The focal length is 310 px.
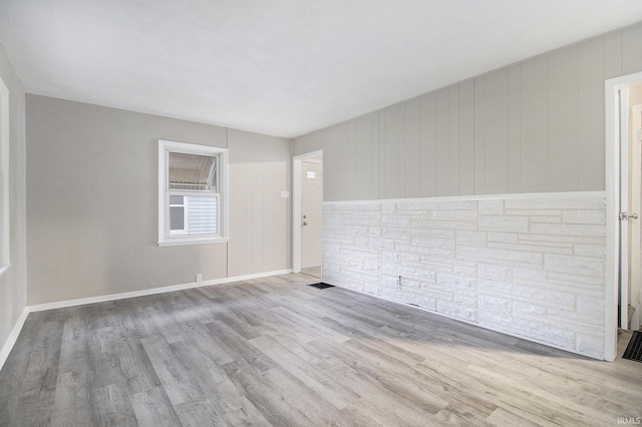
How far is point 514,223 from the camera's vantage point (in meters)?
2.96

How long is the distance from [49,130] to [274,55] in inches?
125

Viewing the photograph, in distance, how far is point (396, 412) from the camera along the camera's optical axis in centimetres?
185

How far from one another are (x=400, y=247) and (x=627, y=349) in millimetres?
2234

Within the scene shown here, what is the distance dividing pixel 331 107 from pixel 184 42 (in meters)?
2.12

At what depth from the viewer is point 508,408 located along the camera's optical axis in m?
1.89

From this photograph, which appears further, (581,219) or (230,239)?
(230,239)

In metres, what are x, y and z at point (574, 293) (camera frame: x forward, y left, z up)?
(2.59, -2.14, -0.68)

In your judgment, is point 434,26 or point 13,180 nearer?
point 434,26

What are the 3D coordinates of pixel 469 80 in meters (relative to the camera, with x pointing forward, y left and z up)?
(3.29, -1.61, 1.43)

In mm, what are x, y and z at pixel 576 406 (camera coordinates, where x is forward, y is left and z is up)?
(1903, -1590, -1202)

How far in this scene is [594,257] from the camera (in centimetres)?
250

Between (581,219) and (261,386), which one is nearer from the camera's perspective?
(261,386)

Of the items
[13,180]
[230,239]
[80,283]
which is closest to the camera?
[13,180]

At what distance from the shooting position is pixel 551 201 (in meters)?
2.73

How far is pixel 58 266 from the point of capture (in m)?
3.89

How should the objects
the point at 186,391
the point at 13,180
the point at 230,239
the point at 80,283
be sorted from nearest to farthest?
the point at 186,391 → the point at 13,180 → the point at 80,283 → the point at 230,239

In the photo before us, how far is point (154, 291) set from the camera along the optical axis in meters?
4.55

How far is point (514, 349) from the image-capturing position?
269 cm

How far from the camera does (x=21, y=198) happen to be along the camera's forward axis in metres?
3.53

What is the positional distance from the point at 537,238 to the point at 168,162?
4.91m

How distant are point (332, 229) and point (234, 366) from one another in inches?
119

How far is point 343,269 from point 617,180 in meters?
3.38
